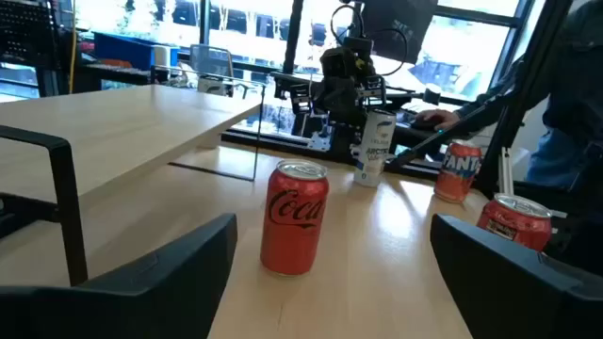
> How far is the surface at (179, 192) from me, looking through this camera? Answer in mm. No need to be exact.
488 mm.
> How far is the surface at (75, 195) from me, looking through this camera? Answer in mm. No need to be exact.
156 mm.
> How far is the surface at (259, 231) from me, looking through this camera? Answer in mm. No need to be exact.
423 mm.
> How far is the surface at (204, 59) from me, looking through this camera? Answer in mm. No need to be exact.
3005 mm.
